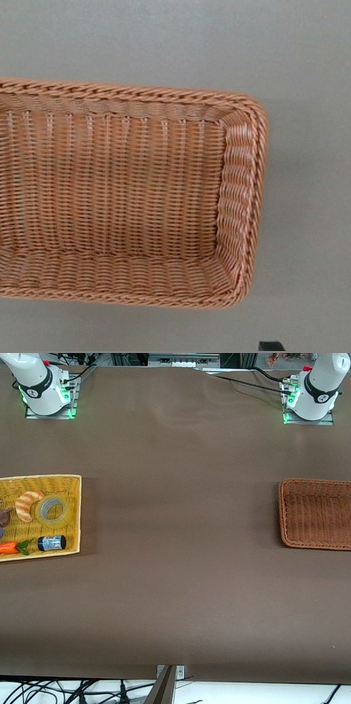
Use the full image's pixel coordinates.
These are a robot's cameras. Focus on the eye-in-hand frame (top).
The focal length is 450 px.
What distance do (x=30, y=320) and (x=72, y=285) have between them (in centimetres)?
11.3

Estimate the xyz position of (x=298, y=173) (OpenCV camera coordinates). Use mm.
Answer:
(146, -2, 536)

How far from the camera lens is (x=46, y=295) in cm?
49.3

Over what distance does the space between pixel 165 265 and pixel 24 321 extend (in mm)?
203

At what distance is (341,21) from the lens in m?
0.50

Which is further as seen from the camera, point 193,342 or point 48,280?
point 193,342

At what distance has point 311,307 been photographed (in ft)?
1.90

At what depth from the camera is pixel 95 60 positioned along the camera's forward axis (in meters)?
0.49

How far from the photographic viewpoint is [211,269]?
1.763 feet

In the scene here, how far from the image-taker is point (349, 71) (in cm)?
50.9

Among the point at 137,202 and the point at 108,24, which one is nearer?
the point at 108,24

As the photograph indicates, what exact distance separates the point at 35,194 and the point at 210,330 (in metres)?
0.29

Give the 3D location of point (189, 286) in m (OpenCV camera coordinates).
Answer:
(0.016, 0.129, 0.516)

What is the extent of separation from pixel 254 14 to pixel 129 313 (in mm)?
391

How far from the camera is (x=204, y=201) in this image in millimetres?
532

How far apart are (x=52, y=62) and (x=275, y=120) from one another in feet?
0.86

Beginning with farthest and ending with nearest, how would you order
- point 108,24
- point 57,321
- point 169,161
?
point 57,321
point 169,161
point 108,24

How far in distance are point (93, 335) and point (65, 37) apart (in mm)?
373

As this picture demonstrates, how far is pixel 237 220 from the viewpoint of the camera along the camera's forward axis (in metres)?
0.50

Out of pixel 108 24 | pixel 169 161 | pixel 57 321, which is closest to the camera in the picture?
pixel 108 24

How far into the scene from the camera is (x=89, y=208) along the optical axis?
1.739ft

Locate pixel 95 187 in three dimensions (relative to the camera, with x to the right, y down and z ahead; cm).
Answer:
(-9.5, 1.4, 52.4)

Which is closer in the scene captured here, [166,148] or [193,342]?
[166,148]
